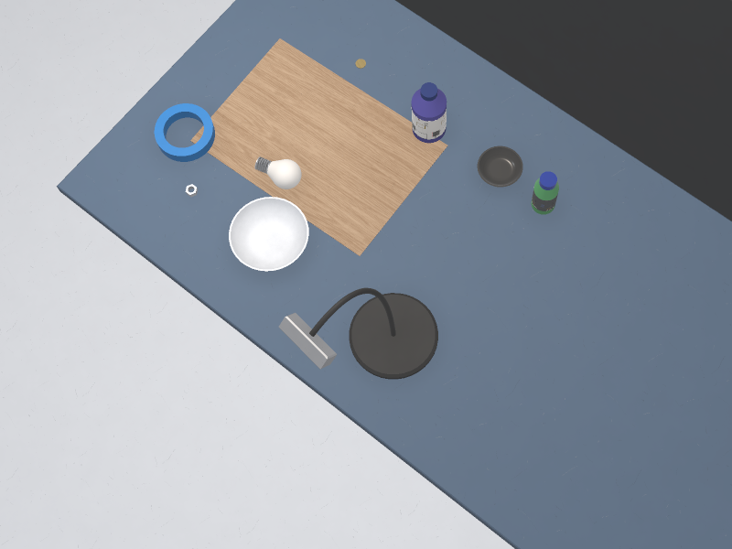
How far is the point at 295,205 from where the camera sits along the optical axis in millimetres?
2125

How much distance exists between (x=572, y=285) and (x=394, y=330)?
12.90 inches

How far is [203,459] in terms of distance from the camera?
2.752m

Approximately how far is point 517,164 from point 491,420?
47.8 centimetres

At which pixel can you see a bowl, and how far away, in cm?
[500, 166], 216.6 cm

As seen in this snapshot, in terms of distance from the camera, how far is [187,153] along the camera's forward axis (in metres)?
2.185

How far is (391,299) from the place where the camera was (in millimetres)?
2071

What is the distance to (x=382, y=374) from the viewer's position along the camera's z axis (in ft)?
6.647

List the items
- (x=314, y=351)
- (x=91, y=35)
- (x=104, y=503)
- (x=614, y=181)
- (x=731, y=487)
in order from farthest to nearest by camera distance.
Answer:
(x=91, y=35) → (x=104, y=503) → (x=614, y=181) → (x=731, y=487) → (x=314, y=351)

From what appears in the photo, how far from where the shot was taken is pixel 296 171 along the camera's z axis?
2138mm

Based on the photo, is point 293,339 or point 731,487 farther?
point 731,487

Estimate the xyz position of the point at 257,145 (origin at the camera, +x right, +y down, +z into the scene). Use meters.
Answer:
(-0.202, -0.240, 2.210)

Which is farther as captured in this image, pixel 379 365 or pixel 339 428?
pixel 339 428

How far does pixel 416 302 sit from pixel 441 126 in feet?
1.089

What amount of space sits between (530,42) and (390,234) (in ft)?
1.955

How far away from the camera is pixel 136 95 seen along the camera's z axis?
310.5 centimetres

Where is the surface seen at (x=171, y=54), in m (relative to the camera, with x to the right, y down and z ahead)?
(-0.516, -0.584, 3.145)

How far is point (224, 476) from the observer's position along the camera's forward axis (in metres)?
2.736
